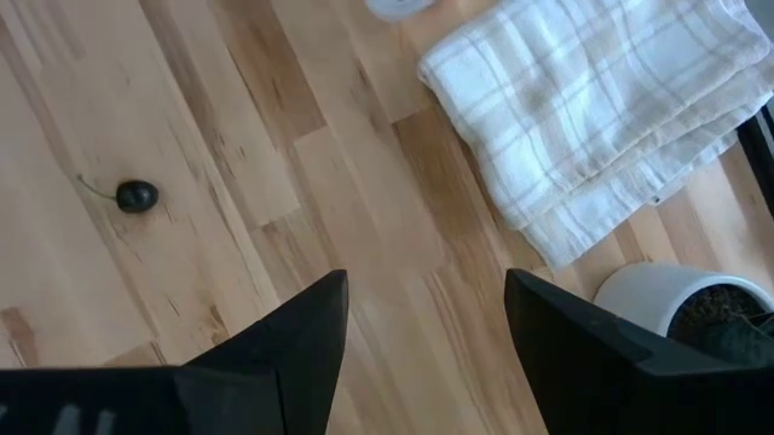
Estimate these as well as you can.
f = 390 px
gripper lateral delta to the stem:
23.6 cm to the left
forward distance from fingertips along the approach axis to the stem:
17.5 cm
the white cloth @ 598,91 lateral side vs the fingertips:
right
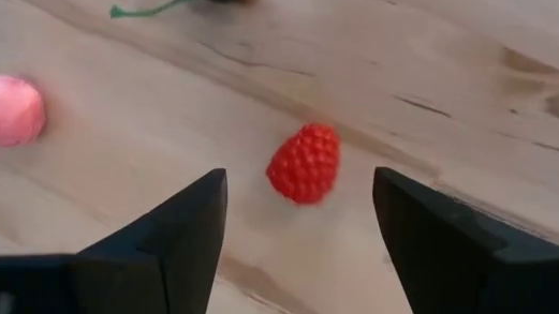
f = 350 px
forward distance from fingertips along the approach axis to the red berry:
1.0 cm
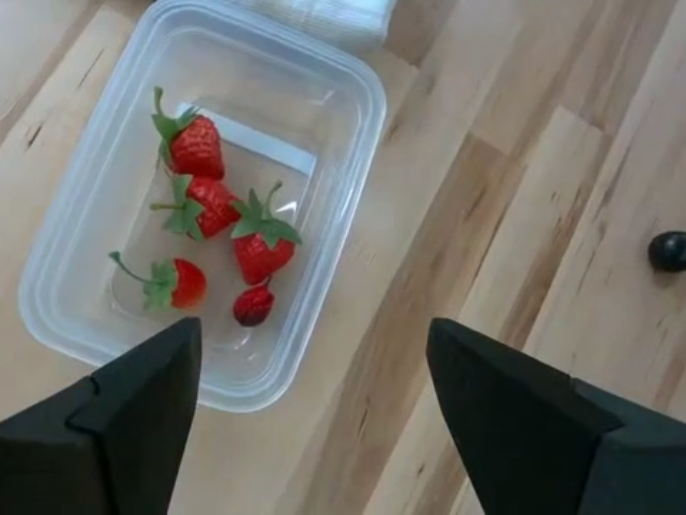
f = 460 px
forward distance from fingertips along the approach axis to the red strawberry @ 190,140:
13.9 cm
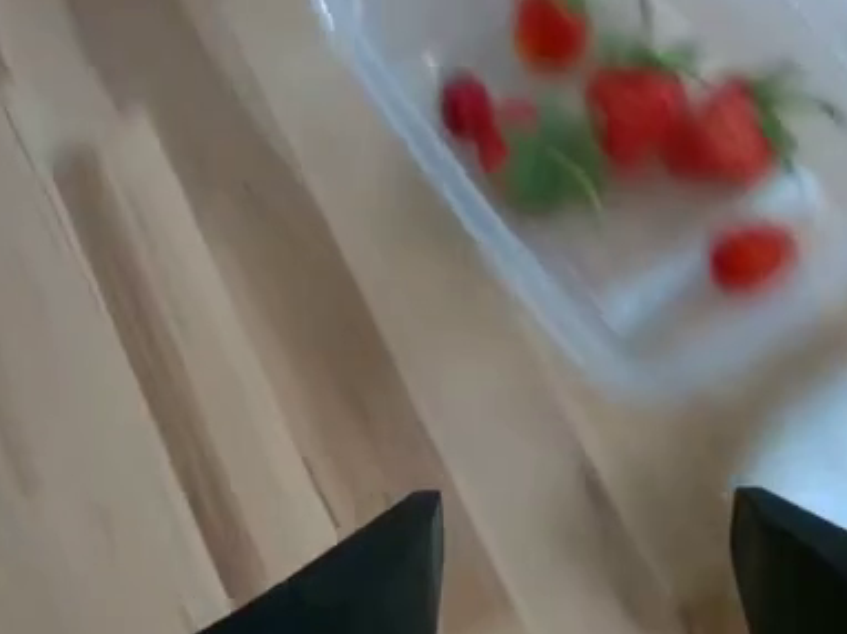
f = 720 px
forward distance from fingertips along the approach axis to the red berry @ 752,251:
13.7 cm
